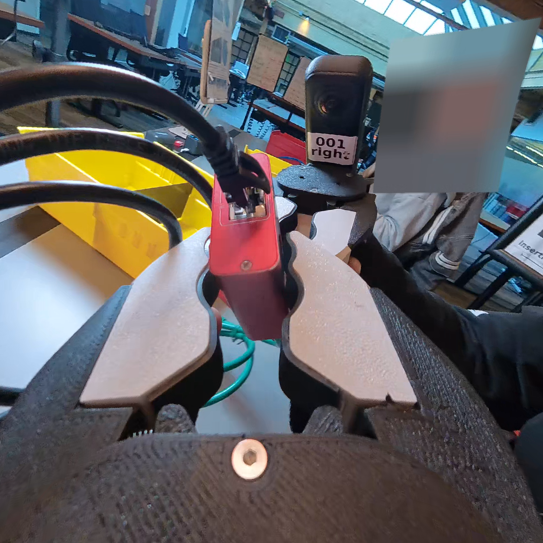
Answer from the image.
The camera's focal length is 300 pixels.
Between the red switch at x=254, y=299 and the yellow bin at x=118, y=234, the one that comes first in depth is the red switch.
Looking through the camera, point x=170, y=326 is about 3 inches away.
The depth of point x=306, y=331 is 3 inches.
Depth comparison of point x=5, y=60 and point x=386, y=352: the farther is point x=5, y=60.
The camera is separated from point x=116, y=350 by 3 inches.
